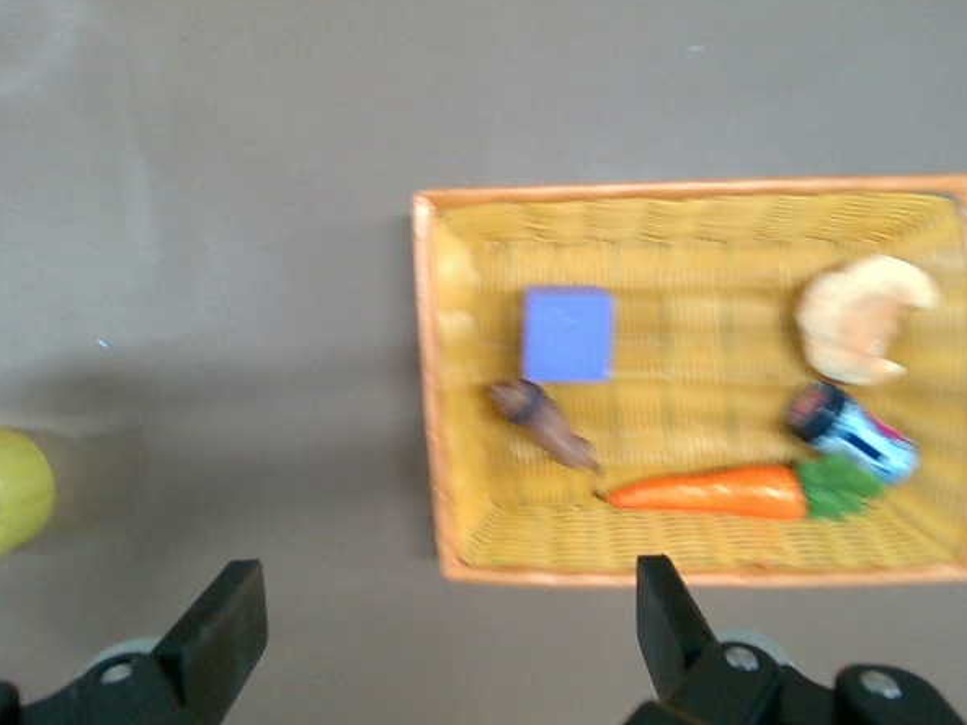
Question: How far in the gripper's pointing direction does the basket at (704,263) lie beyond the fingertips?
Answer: 331 millimeters forward.

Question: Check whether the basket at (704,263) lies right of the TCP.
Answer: yes

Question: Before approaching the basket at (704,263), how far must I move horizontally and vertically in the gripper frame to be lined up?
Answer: 175 millimeters right and 77 millimeters up.

